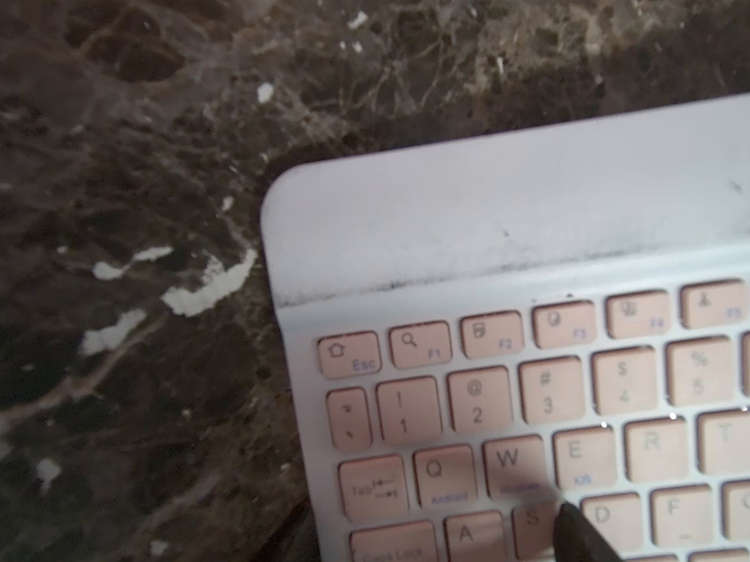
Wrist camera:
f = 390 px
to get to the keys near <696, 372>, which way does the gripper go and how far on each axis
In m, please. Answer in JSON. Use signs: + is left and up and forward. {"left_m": -0.062, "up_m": 0.034, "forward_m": 0.013}
